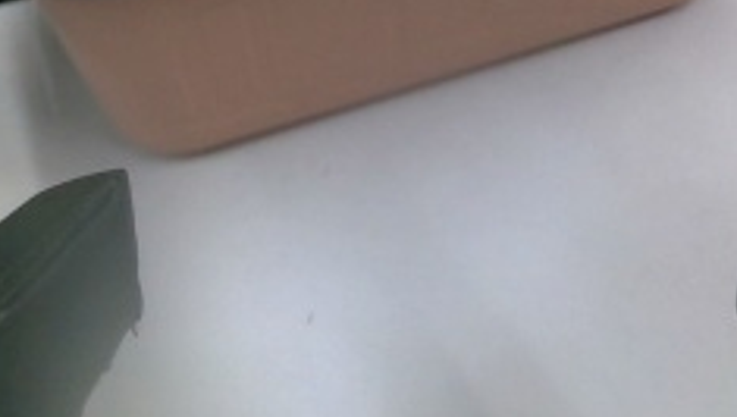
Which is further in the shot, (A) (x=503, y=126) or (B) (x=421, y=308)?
(A) (x=503, y=126)

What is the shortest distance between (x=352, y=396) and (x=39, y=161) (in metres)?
0.146

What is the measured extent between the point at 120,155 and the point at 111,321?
17.2cm

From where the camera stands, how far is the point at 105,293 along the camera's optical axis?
3.27 inches

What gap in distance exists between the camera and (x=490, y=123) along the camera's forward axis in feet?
0.790

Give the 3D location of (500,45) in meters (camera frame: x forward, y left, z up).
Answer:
(0.248, -0.049, 0.060)

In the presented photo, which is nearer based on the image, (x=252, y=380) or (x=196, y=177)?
(x=252, y=380)

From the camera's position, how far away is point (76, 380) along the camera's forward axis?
78mm

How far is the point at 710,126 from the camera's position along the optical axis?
0.765 feet

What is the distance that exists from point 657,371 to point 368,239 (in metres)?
0.089

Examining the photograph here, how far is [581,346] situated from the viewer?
0.189 meters

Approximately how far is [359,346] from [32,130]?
0.154 meters

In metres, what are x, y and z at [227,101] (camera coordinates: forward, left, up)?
(0.221, 0.046, 0.035)

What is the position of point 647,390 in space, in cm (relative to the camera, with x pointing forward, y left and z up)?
(18.1, -7.3, -4.7)

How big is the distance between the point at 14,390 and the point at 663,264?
18.2 centimetres

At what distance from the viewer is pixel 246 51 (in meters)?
0.206

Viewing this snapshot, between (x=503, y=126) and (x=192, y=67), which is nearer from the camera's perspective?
(x=192, y=67)

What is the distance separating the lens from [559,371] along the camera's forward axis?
0.185 meters

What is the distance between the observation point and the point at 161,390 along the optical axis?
0.190 meters

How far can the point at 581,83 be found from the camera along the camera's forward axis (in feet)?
0.820

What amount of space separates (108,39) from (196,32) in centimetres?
2.4
